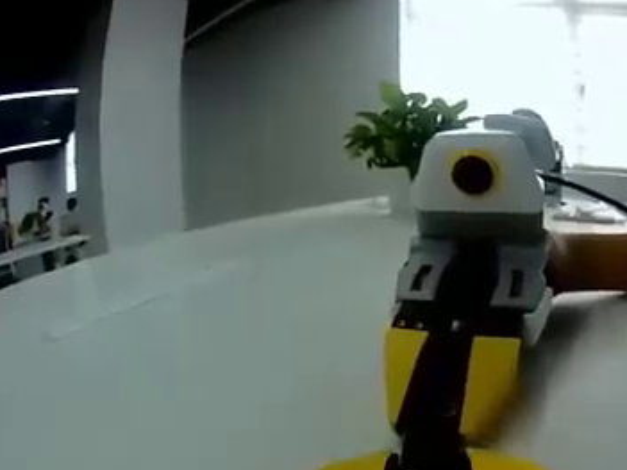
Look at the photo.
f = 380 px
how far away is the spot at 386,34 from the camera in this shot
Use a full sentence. The z-distance from the camera to the spot at 386,34 is 2.56 meters.
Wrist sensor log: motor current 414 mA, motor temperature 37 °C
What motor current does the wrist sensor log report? The reported motor current is 414 mA.
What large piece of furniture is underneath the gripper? A white table
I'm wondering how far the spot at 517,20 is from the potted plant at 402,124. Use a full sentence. The segment joining the potted plant at 402,124 and the spot at 517,20 has a length of 1.92 meters.
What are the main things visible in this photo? Robot gripper, table, green plant, pillar, window, people
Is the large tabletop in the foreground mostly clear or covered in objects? The tabletop is mostly clear.
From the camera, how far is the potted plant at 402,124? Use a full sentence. As far as I can tell, the potted plant at 402,124 is 0.96 meters from the camera.
